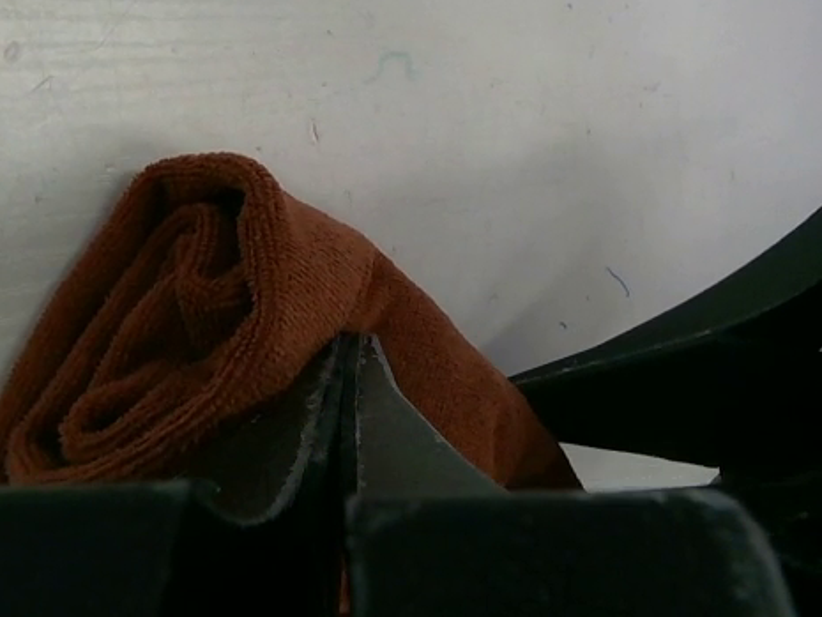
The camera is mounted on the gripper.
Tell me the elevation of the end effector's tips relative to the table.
Roughly 1.2 in
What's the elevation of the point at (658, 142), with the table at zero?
Roughly 0.0 in
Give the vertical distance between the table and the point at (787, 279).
Roughly 3.6 in
